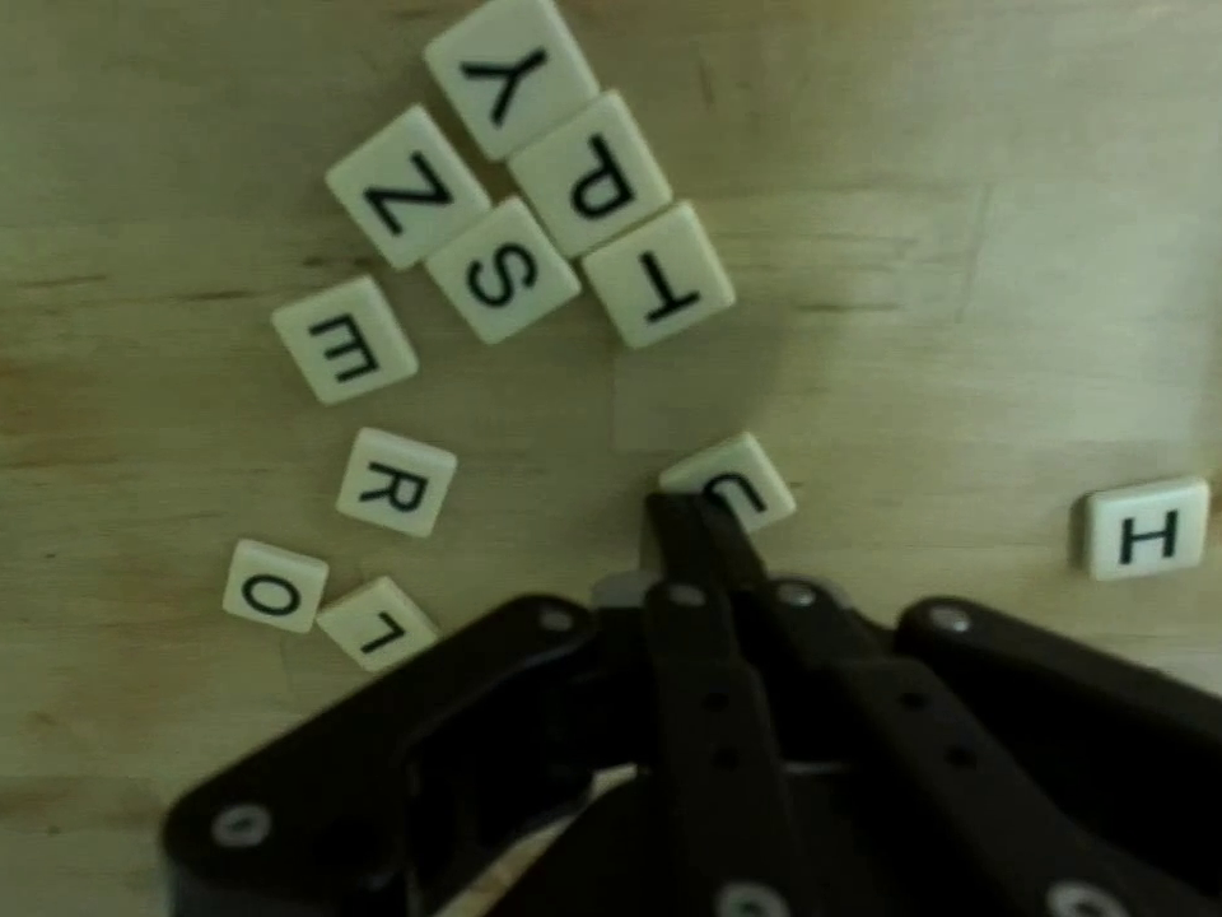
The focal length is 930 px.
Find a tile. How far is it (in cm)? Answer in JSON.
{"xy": [411, 195], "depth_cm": 14.1}
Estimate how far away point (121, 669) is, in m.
0.211
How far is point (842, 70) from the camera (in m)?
0.132
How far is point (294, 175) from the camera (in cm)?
14.5
